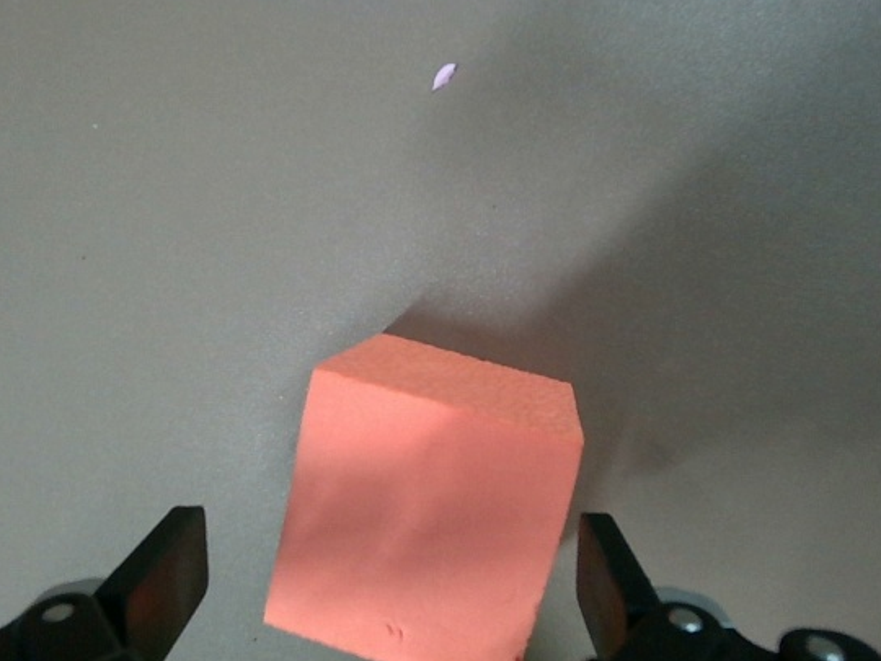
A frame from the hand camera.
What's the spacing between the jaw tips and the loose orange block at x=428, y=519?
3.4 centimeters
